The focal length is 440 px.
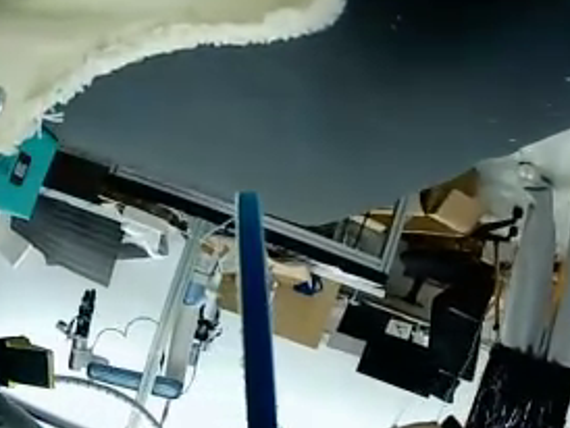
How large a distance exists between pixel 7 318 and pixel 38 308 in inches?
12.07

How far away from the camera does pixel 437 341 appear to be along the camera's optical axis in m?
2.298

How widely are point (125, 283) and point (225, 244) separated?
6.314ft

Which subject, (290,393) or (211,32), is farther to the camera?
(290,393)

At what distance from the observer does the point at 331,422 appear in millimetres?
3048

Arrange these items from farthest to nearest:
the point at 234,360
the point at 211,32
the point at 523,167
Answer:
1. the point at 234,360
2. the point at 523,167
3. the point at 211,32

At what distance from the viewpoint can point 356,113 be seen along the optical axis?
0.862 feet

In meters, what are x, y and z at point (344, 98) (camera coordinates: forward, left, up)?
(0.250, -0.035, 0.068)

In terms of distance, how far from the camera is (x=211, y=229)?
139.7cm

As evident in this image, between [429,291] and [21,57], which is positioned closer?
[21,57]

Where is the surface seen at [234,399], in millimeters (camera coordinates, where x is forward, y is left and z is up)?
(2900, 357, -1321)

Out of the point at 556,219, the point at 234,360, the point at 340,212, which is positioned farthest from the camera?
the point at 234,360

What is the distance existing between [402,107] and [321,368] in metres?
3.105

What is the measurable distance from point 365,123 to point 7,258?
344.9cm

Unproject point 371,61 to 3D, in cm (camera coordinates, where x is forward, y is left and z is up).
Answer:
(20.3, -4.2, 7.5)

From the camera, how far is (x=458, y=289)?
232.2 centimetres

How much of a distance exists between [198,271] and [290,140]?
131.5 cm

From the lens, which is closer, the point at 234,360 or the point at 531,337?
the point at 531,337

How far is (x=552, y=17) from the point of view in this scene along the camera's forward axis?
0.401ft

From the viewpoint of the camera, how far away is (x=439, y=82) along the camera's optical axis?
195 mm

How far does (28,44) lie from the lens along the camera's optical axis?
0.135 meters

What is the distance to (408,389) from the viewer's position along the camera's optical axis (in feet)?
9.577

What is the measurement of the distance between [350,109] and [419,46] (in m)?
0.088
